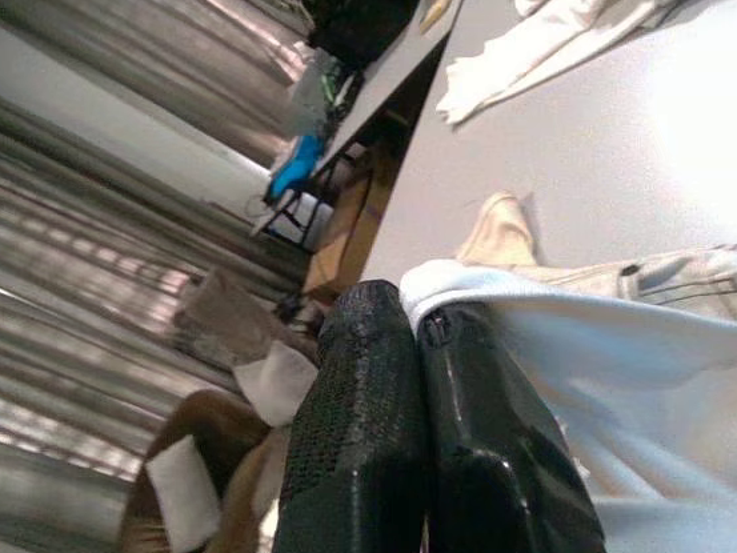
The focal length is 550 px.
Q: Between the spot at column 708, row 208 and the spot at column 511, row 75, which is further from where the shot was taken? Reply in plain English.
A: Looking at the spot at column 511, row 75 and the spot at column 708, row 208, the one further back is the spot at column 511, row 75.
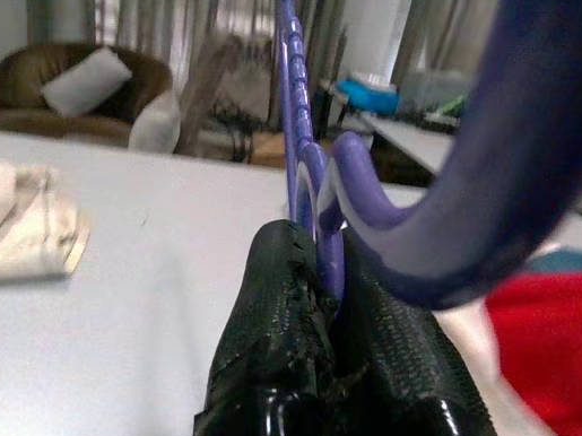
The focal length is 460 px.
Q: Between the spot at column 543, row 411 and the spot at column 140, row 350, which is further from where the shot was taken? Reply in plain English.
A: Looking at the spot at column 140, row 350 and the spot at column 543, row 411, the one further back is the spot at column 140, row 350.
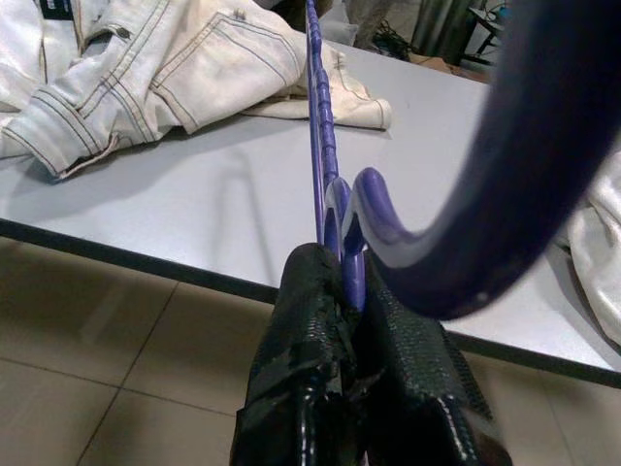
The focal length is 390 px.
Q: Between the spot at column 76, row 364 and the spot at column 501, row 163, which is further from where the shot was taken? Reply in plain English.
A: Looking at the spot at column 501, row 163 and the spot at column 76, row 364, the one further back is the spot at column 76, row 364.
